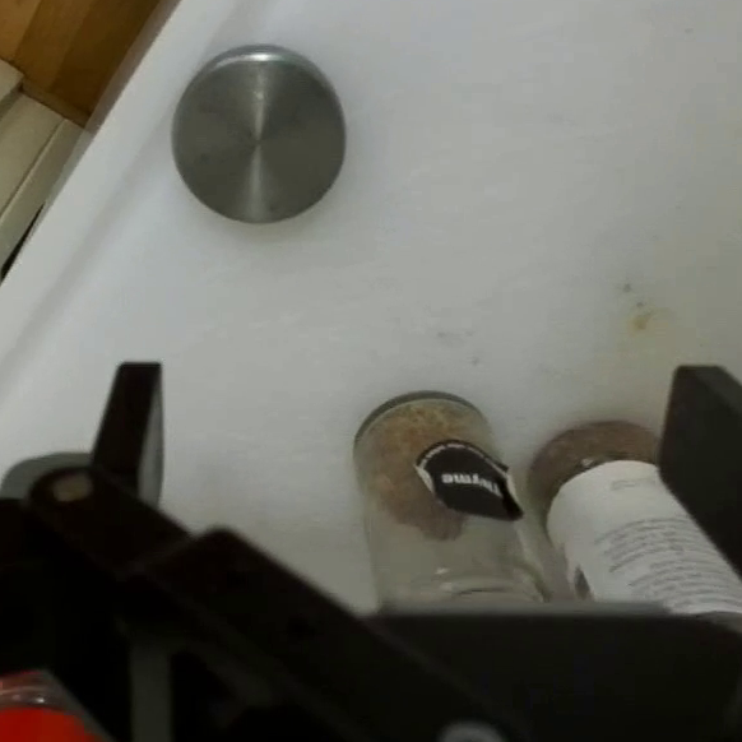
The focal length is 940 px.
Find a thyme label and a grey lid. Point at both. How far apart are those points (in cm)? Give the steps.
Thyme label: pixel (473, 478), depth: about 23.9 cm
Grey lid: pixel (258, 134), depth: about 23.2 cm
Difference across the image: about 10.3 cm
Depth difference = 23.9 - 23.2 = 0.7 cm
Total distance = sqrt(difference across the image^2 + depth difference^2) = sqrt(10.3^2 + 0.7^2) = 10.3 cm
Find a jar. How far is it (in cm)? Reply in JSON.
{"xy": [423, 539], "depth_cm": 21.2}
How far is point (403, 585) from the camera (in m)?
0.20
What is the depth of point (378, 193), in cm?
25.3
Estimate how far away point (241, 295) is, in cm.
26.9
